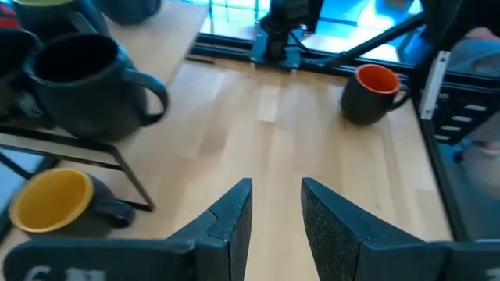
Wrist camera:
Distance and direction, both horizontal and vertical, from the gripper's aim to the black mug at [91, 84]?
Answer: left: 16.2 cm / up: 2.6 cm
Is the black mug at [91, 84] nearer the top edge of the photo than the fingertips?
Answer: yes
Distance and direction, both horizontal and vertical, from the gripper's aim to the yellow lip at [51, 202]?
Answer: left: 28.9 cm / down: 14.0 cm
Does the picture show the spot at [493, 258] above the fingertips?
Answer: no
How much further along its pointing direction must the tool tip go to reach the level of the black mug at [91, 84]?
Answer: approx. 14.4 cm
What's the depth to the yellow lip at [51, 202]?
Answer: approx. 34.6 cm
